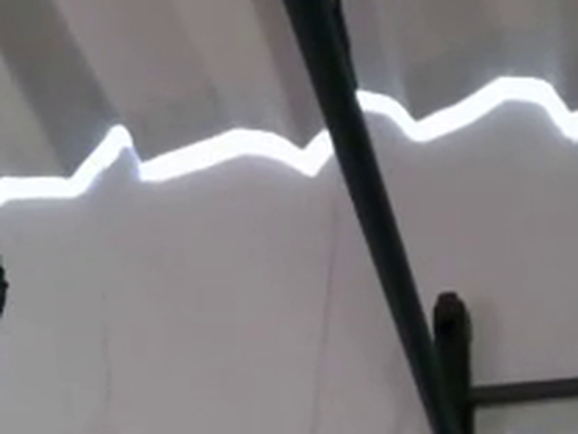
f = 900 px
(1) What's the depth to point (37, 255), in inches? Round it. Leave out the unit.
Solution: 48
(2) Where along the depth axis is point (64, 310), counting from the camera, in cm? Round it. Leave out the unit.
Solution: 113
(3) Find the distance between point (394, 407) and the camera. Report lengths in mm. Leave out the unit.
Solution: 920
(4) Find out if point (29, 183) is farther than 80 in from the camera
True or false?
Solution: false
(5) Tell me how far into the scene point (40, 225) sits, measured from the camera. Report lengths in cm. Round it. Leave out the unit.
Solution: 125
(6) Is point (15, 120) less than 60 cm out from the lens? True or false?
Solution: false
